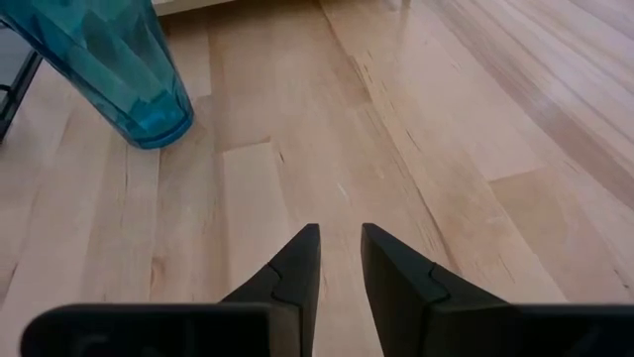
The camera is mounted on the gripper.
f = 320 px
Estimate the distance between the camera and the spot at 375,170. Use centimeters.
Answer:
Approx. 23.3cm.
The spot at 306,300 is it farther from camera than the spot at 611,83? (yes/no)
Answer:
No.
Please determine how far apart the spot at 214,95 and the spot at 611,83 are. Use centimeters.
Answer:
Approx. 34.2cm.
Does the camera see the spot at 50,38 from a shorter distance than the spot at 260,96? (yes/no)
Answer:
Yes.
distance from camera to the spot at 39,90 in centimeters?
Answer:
Approx. 32.9cm.
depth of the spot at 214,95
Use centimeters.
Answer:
Approx. 29.9cm.
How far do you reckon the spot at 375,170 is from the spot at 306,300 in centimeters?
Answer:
Approx. 17.3cm.
